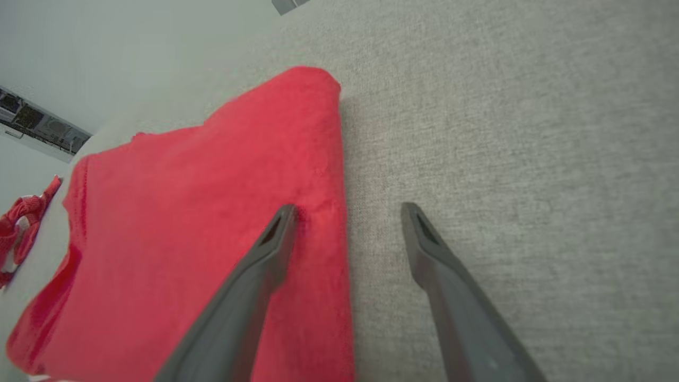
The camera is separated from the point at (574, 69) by 10.2 cm.
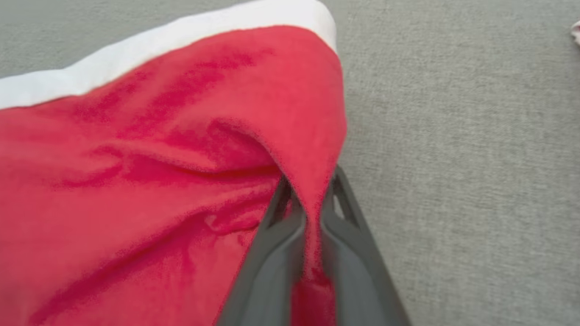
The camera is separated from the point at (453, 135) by 16.2 cm.
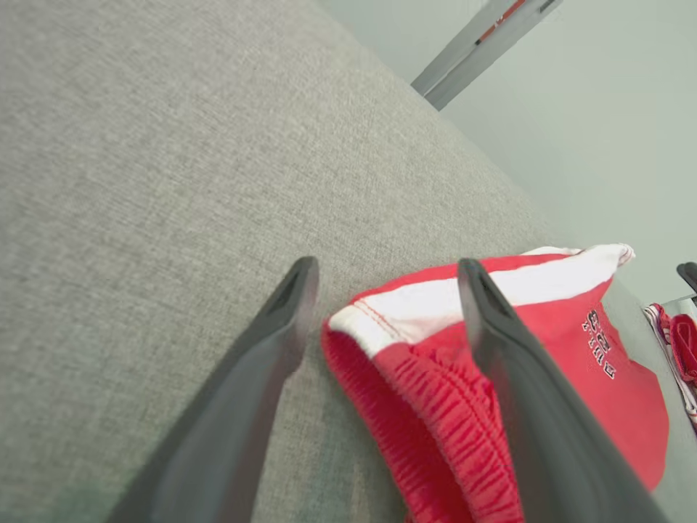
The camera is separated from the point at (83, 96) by 12.9 cm.
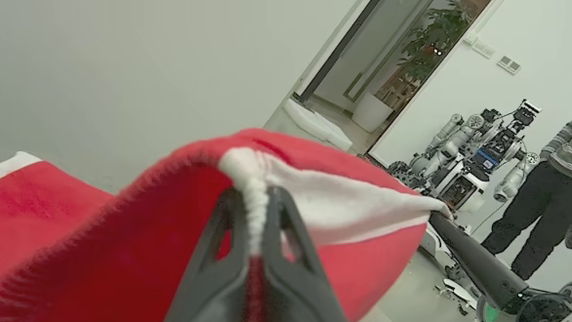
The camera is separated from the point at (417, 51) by 398.0 cm.
